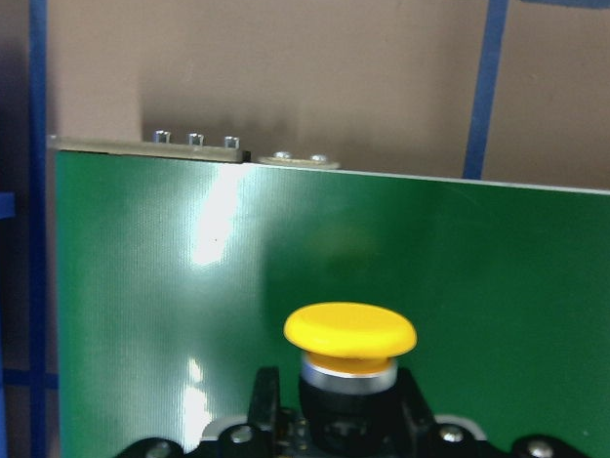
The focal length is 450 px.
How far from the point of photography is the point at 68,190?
0.185m

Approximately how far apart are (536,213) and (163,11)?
20.7 cm

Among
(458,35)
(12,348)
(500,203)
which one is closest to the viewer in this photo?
(500,203)

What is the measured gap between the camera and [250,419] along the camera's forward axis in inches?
4.88

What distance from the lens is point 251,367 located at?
0.196 meters

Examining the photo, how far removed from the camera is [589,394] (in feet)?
0.628

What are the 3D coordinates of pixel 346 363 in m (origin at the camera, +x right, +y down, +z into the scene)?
(0.012, 0.040, 0.133)

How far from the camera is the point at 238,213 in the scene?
185 millimetres

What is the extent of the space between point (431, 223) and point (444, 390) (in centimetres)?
7.3

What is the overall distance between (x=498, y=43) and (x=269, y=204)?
0.495 feet

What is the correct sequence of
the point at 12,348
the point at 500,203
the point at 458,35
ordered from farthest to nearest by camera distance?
the point at 12,348 → the point at 458,35 → the point at 500,203

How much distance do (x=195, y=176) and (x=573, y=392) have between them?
0.599 ft

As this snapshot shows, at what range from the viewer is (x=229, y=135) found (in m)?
0.246

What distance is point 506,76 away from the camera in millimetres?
236

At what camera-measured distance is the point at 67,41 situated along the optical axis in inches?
9.55

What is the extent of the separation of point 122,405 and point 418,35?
9.02 inches

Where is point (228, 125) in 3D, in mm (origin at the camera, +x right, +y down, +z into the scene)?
(-41, -56, 246)

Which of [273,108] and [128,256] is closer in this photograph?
[128,256]

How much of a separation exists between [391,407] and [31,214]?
23.1 centimetres

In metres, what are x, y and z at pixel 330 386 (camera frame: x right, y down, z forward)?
(0.007, 0.045, 0.131)

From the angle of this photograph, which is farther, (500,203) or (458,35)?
(458,35)

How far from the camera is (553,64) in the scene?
0.234 metres

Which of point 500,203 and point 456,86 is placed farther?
point 456,86
